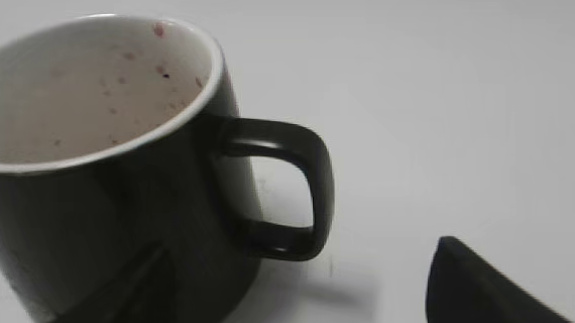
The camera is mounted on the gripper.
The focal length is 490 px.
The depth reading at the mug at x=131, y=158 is 5 inches.
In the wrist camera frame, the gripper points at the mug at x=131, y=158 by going up.
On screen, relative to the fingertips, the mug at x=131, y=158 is higher.
